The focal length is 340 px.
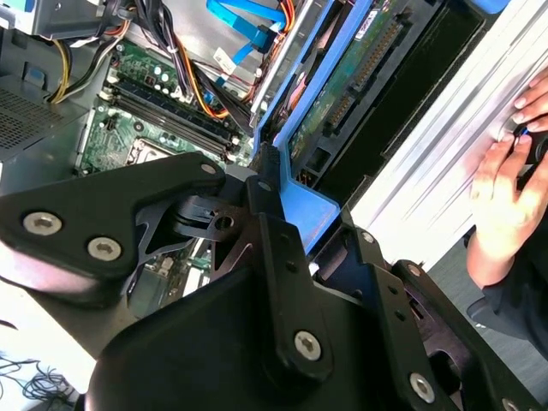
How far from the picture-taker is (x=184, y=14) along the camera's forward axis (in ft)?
1.154

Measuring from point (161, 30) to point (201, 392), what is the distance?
31.0 cm

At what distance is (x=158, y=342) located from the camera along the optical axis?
59mm

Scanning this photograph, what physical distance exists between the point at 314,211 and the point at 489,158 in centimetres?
39.0

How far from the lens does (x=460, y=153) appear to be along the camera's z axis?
436 millimetres

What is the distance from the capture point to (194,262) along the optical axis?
1.622ft

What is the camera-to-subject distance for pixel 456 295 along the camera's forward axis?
1694 millimetres

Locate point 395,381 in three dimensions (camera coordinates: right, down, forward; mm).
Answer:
(24, 36, 67)

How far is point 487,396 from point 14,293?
0.104 m

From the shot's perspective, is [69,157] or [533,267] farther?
[533,267]

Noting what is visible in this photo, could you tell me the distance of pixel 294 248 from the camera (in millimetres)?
89

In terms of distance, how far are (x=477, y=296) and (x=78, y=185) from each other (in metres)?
2.003

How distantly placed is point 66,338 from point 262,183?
74 millimetres

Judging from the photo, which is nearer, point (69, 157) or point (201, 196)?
point (201, 196)

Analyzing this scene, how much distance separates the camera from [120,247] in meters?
0.070

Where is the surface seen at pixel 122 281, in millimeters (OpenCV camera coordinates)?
(-30, 15, 66)

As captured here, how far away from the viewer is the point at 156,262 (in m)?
0.464

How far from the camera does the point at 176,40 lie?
11.86 inches

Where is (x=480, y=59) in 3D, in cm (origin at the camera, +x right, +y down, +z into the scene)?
(23.6, -16.3, 38.1)

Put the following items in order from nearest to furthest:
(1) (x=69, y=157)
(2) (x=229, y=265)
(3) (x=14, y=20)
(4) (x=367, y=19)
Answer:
(2) (x=229, y=265) → (4) (x=367, y=19) → (3) (x=14, y=20) → (1) (x=69, y=157)

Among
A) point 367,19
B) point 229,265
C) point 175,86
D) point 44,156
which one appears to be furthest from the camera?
point 175,86

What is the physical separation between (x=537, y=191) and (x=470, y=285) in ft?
4.903

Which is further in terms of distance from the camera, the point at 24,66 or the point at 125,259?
the point at 24,66
